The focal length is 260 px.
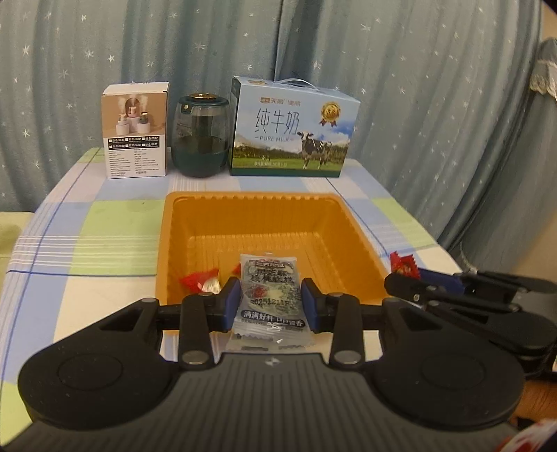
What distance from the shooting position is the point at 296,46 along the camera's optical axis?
2.011 feet

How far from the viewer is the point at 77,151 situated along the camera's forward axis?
61.5cm

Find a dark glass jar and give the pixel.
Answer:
[201,136]

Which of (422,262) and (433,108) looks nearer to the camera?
(422,262)

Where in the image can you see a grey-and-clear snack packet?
(269, 296)

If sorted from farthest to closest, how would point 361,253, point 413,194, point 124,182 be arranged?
point 413,194 > point 124,182 > point 361,253

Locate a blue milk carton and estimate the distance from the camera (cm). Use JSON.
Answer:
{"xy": [292, 127], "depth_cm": 52.5}

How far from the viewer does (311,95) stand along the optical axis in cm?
49.0

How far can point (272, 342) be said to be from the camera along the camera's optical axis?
130mm

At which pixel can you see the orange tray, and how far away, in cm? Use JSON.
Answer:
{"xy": [251, 202], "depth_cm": 38.0}

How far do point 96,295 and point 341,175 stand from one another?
601 millimetres

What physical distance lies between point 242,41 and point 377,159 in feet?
2.04

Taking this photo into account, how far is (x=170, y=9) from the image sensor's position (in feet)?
1.48

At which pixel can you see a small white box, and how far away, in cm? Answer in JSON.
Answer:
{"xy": [136, 130], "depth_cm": 43.5}

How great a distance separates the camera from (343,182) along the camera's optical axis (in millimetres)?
628

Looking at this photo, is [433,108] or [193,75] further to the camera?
[433,108]

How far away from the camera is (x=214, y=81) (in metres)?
0.63

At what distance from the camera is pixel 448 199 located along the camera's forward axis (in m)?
1.03

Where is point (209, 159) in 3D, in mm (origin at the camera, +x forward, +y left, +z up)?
(507, 125, 123)

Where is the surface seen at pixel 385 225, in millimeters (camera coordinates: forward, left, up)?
(503, -237, -12)

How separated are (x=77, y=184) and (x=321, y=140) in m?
0.55

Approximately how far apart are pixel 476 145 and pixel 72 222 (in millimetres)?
1403
